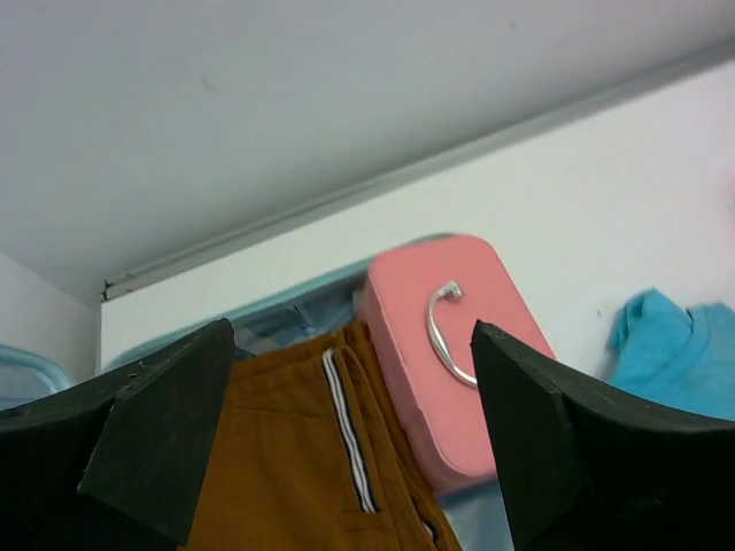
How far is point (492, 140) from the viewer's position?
2.275ft

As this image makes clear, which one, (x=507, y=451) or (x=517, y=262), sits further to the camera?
(x=517, y=262)

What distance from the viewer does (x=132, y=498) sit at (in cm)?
8.8

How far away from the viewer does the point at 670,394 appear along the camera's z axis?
0.413 meters

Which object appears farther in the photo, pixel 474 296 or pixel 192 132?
pixel 192 132

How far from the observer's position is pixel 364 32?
0.538m

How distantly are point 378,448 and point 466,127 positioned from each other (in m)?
0.518

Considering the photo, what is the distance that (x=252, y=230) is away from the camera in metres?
0.707

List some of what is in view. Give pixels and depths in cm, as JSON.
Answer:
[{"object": "metal handle", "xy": [436, 335], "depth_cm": 34.8}]

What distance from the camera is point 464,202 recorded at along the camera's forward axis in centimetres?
62.7

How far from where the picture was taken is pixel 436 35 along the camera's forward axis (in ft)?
1.857

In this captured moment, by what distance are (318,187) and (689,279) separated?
20.04 inches

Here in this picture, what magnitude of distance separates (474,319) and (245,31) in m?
0.402

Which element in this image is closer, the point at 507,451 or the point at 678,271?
the point at 507,451

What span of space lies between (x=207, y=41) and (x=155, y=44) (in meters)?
0.053

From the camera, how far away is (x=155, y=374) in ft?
0.319

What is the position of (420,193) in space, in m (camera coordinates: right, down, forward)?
(0.071, -0.119, 0.650)

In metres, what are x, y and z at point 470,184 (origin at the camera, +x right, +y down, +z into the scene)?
(0.141, -0.131, 0.643)
